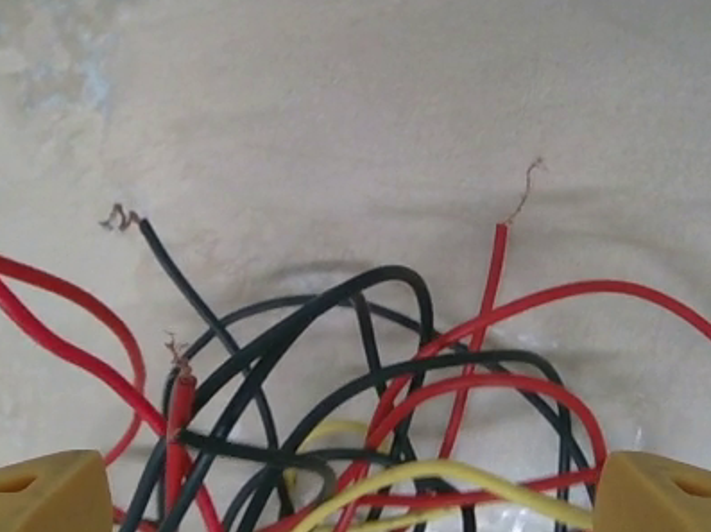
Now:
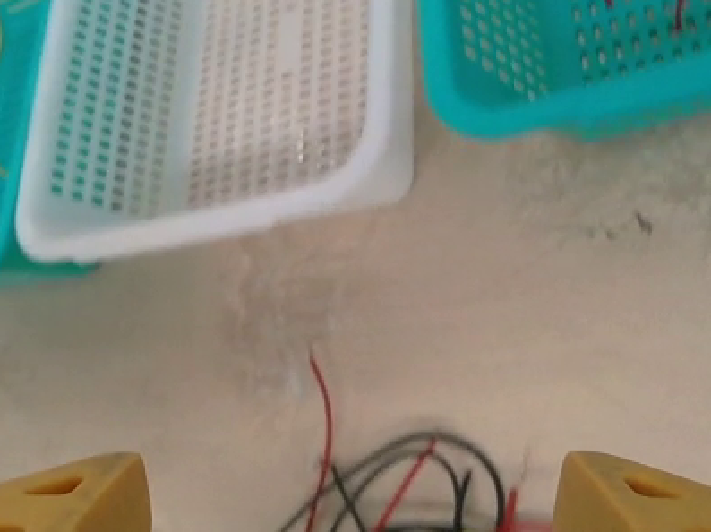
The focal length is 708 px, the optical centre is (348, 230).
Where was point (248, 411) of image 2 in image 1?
[29, 137]
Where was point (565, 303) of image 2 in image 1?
out of view
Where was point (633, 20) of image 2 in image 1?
out of view
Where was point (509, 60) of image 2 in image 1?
out of view
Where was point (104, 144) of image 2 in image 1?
out of view
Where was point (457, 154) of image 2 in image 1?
out of view
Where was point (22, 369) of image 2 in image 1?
out of view
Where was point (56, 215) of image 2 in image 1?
out of view
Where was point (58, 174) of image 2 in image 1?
out of view
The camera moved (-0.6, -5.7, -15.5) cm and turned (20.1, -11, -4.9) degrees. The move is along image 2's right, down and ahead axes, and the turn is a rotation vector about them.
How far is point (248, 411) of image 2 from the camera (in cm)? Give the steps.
Same point in image 1: (29, 137)
Lens distortion: small
With the camera's turn undone = (29, 137) rotated by (-20.1, 11, 4.9) degrees = (178, 367)
Disparity in x = 178 − 248 = -70 px
Pixels from centre = 178 − 348 = -170 px
Depth = (focal length × move right − pixels from centre × move ahead) / disparity = (708 × (-0.6) − (-170) × (-15.5)) / (-70) = (-424.8 − 2635) / (-70) = -3059.8 / (-70) = 43.7 cm
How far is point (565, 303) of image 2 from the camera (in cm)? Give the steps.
Same point in image 1: out of view, so can't triangulate
Estimated depth ≈ 35.3 cm
